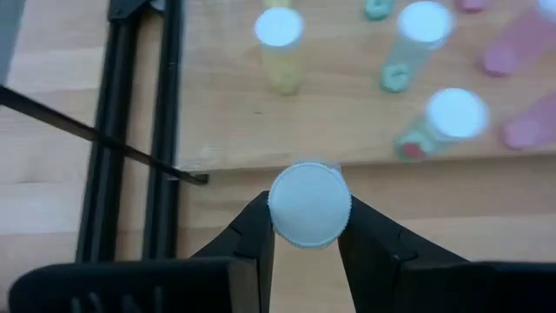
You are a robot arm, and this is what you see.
> Looking at the picture, what's the actual width of the white-capped bottle seen at (309, 206)? Use a full sentence.
The white-capped bottle seen at (309, 206) has a width of 2.6 centimeters.
> checking depth order, the shelf seen at (260, 130) or the white-capped bottle seen at (309, 206) nearer the camera? Use a full sentence.
Depth-wise, of the shelf seen at (260, 130) and the white-capped bottle seen at (309, 206), the nearer is the white-capped bottle.
> Distance of the shelf seen at (260, 130) relative to the white-capped bottle seen at (309, 206)? Use a full sentence.
Measured point to point, the white-capped bottle seen at (309, 206) and the shelf seen at (260, 130) are 13.1 centimeters apart.
